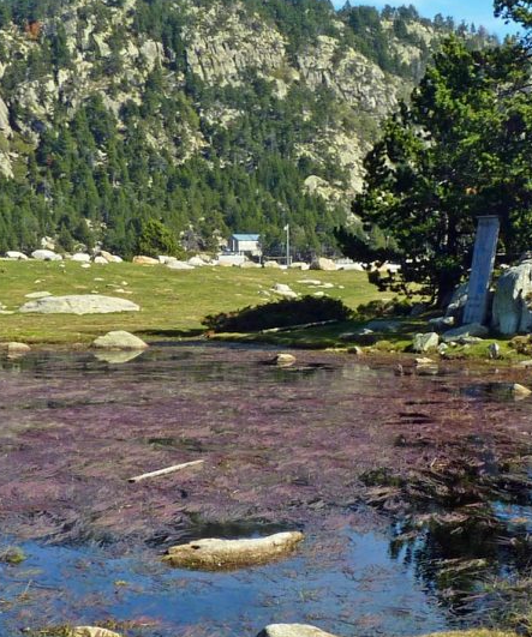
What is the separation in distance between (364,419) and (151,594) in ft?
78.1

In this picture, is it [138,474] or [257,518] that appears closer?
[257,518]

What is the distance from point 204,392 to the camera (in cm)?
5461

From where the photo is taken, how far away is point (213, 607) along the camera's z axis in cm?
2095

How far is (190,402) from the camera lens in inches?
2011

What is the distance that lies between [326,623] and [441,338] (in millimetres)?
58268

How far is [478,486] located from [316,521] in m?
7.02

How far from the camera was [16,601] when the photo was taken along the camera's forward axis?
71.2 ft

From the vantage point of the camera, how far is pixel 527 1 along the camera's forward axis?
80438 mm

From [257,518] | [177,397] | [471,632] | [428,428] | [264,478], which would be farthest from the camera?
[177,397]

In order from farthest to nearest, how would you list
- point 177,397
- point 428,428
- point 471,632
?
point 177,397 → point 428,428 → point 471,632

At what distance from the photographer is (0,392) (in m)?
55.2

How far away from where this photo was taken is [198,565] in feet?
78.5

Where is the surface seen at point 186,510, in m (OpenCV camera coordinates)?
(-2.50, 6.10, 29.52)

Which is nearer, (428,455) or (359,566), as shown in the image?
(359,566)

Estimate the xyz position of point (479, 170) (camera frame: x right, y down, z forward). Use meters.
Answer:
(18.25, -12.54, 79.78)

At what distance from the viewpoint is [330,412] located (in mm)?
46731

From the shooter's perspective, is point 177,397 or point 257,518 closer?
point 257,518

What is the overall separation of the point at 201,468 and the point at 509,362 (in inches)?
1375

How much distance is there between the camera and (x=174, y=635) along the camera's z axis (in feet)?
63.3

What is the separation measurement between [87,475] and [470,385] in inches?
1102

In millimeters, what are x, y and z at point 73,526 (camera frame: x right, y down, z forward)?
(-5714, 6212, 27963)

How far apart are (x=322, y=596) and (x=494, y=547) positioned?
6088mm
